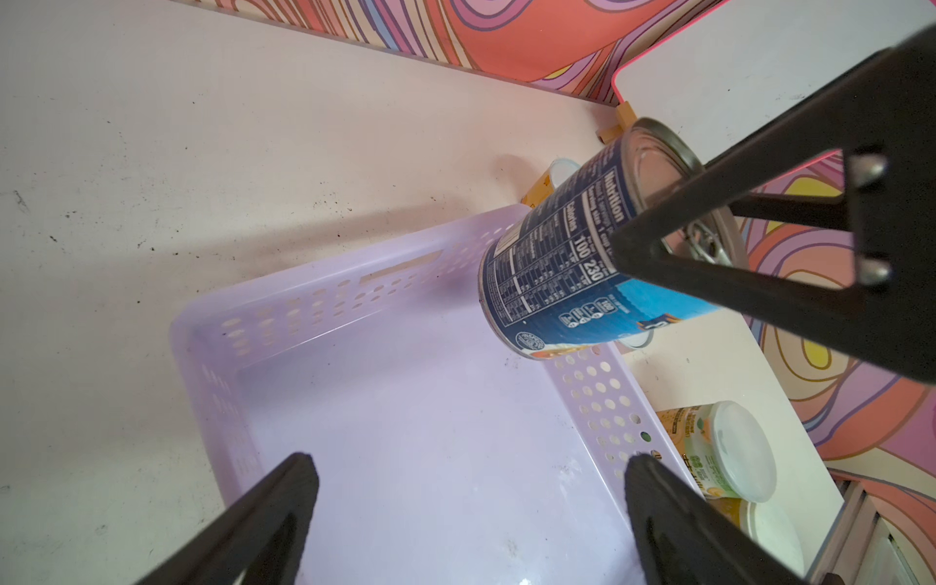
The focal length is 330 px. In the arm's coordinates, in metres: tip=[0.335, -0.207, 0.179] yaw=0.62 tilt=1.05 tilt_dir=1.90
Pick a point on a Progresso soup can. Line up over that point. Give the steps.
Progresso soup can: at (560, 303)
Going straight down, the gripper lands at: (365, 478)
Gap right in the image ≈ 0.057 m
Gap up in the image ≈ 0.069 m
Image right, in the arm's axes = (cos(yaw), sin(yaw)) = (cos(0.62), sin(0.62)) = (0.814, 0.581)
Image up, in the arm's axes = (-sin(yaw), cos(yaw)) = (-0.581, 0.814)
Move = gap right × image right + gap up × image up = 0.057 × (0.814, 0.581) + 0.069 × (-0.581, 0.814) = (0.006, 0.089) m
New position = tip + move = (0.335, -0.207) + (0.006, 0.089) = (0.341, -0.118) m
Distance to move = √(0.006² + 0.089²) = 0.089 m
Already lined up (within 0.02 m)? 0.089 ≥ 0.02, so no
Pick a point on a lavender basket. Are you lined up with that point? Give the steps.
Lavender basket: at (469, 445)
Going straight down, the gripper lands at: (365, 478)
Gap right in the image ≈ 0.079 m
Gap up in the image ≈ 0.021 m
Image right, in the arm's axes = (cos(yaw), sin(yaw)) = (cos(0.62), sin(0.62)) = (0.814, 0.581)
Image up, in the arm's axes = (-sin(yaw), cos(yaw)) = (-0.581, 0.814)
Move = gap right × image right + gap up × image up = 0.079 × (0.814, 0.581) + 0.021 × (-0.581, 0.814) = (0.052, 0.063) m
New position = tip + move = (0.335, -0.207) + (0.052, 0.063) = (0.387, -0.144) m
Distance to move = √(0.052² + 0.063²) = 0.082 m
Lined up (within 0.02 m)? 0.082 ≥ 0.02, so no
